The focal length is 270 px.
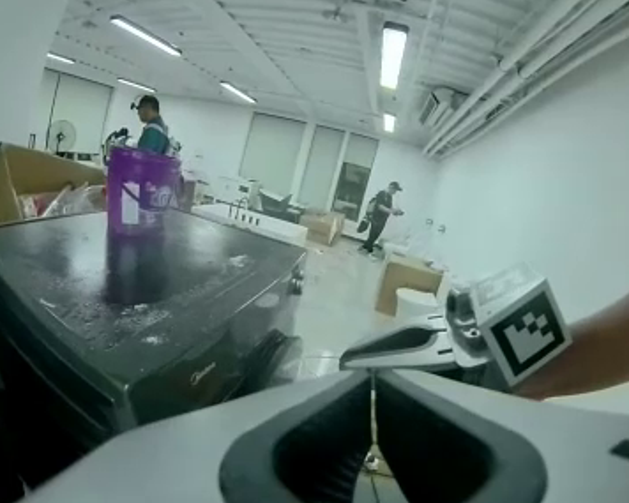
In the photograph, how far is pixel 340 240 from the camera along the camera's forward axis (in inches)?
206.40

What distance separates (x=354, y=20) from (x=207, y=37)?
7.952ft

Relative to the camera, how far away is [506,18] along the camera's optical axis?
3.996ft

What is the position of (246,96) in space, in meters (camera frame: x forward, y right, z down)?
(4.723, -1.405, -2.953)

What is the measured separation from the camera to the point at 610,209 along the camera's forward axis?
81.9cm

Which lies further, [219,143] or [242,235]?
[219,143]

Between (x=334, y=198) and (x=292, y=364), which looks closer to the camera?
(x=292, y=364)

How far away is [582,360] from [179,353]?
1.372 ft

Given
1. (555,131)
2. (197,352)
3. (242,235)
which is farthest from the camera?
(555,131)

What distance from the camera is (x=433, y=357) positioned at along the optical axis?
200 millimetres

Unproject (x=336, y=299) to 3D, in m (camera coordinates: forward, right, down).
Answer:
(3.267, 0.262, 0.591)

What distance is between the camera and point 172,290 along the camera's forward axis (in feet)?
1.323

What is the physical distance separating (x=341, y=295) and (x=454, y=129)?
9.360 ft

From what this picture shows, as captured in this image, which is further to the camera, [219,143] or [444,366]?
[219,143]

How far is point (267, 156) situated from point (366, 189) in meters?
2.035

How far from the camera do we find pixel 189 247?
1.927 feet

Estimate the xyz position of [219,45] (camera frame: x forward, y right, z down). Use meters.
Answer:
(3.327, -1.530, -2.997)

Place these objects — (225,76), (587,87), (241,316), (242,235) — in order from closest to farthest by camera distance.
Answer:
(241,316) < (242,235) < (587,87) < (225,76)

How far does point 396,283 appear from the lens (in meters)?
2.967

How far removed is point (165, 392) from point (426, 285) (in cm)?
296.5

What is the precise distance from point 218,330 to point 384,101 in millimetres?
4402

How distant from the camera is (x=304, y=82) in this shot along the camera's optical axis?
411.5 cm

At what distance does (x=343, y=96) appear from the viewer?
4.182 m
